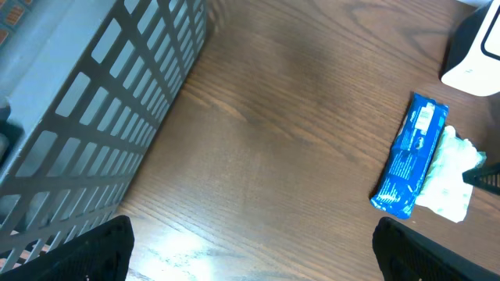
Question: The blue Oreo cookie pack @ x=414, y=145, relative to the gripper: left side or right side?
Answer: Right.

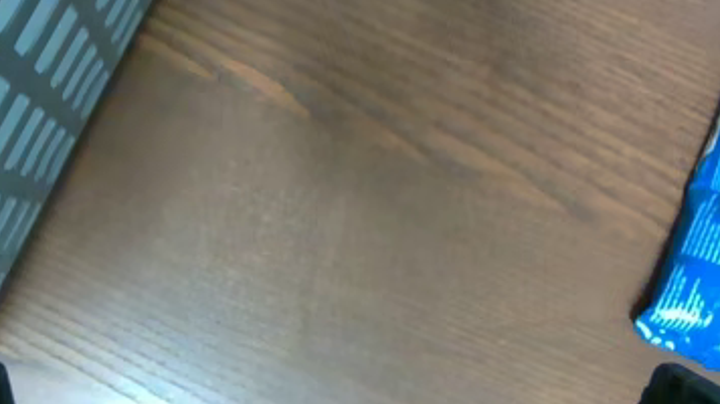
Question: The blue packet @ x=696, y=318, relative to the gripper: left side or right side?
Answer: Right.

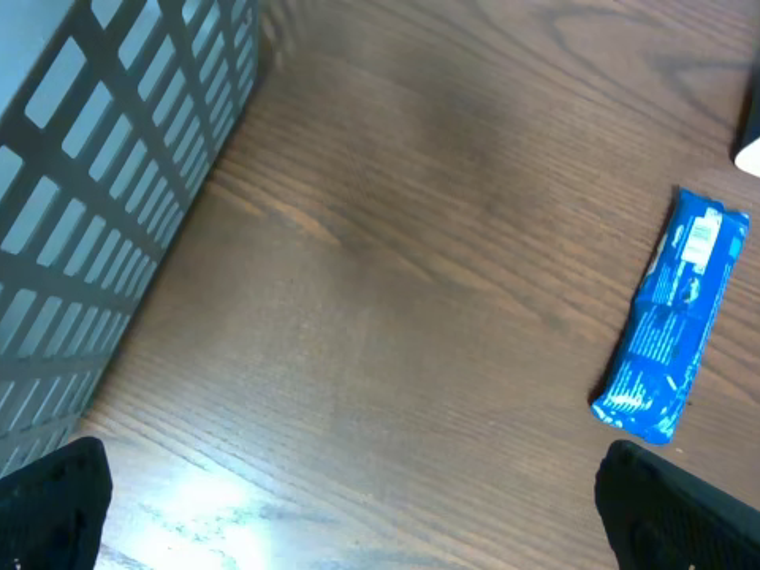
Question: The blue Oreo cookie pack @ x=675, y=306, relative to the gripper: left side or right side?
Answer: Right.

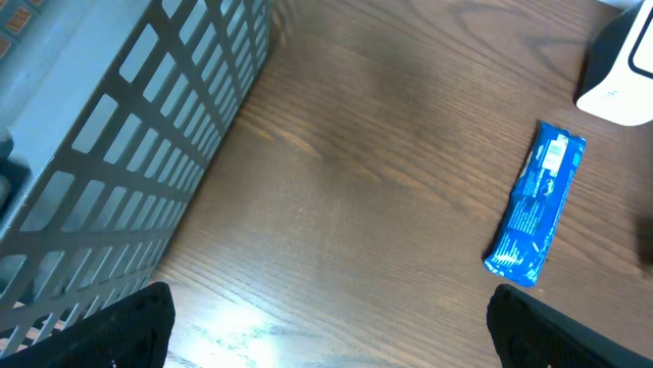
Question: The blue Oreo cookie pack @ x=538, y=197, relative to the gripper: left side or right side?
Answer: Right.

